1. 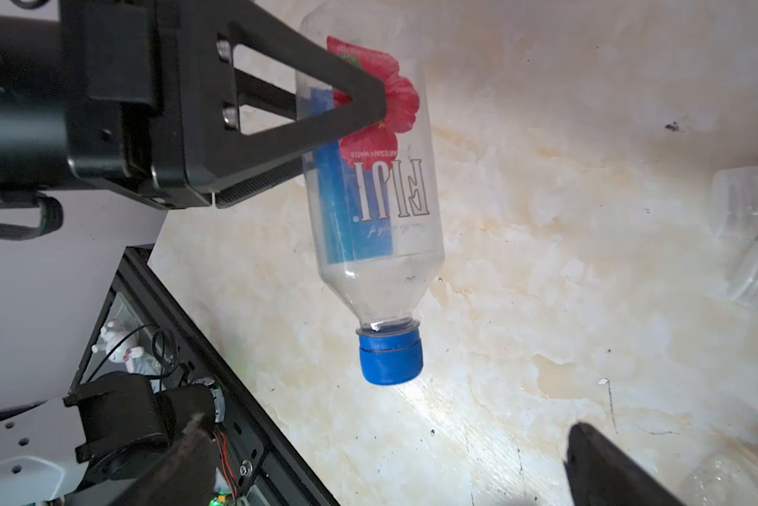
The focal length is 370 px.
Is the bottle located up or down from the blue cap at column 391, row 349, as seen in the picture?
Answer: up
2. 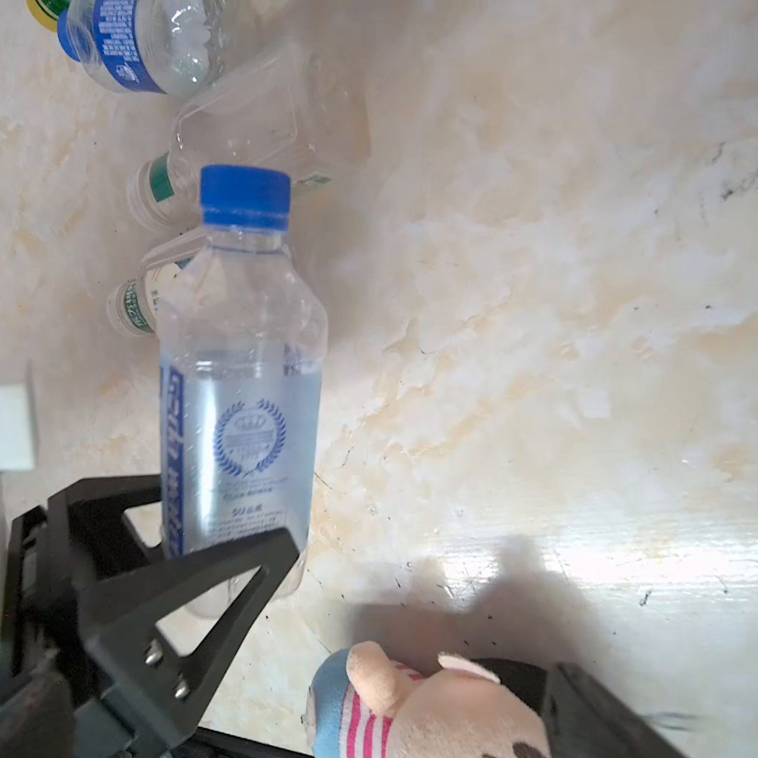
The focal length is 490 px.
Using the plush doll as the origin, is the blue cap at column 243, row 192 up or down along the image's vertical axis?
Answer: up
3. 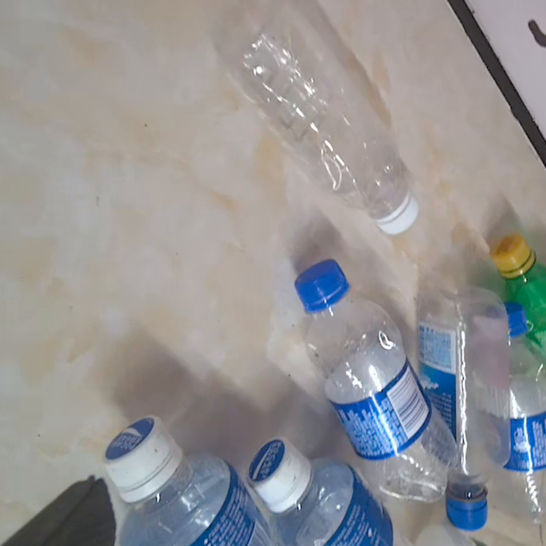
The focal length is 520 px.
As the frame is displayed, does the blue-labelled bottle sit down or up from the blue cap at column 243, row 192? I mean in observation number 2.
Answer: down
